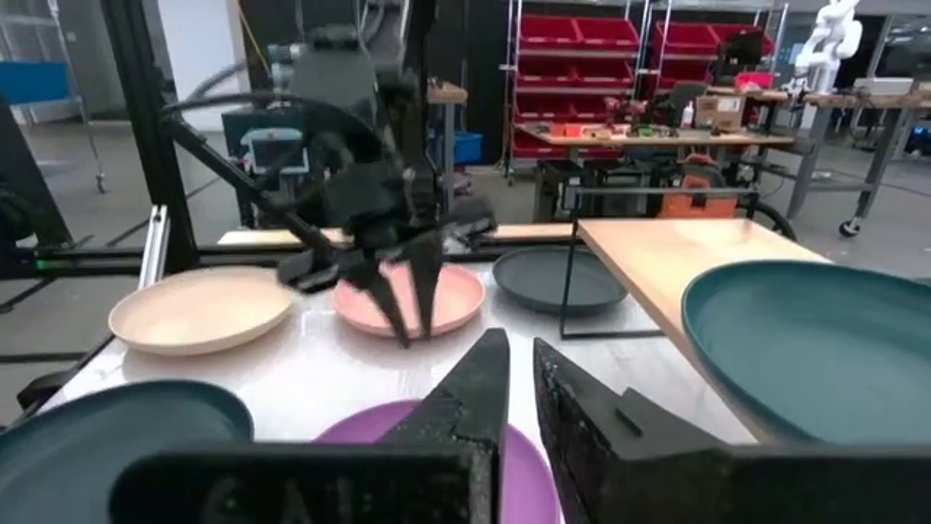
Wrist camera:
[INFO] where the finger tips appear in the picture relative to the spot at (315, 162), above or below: Below.
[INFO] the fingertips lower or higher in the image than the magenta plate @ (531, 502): Higher.
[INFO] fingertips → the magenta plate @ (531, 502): 0.270 metres.
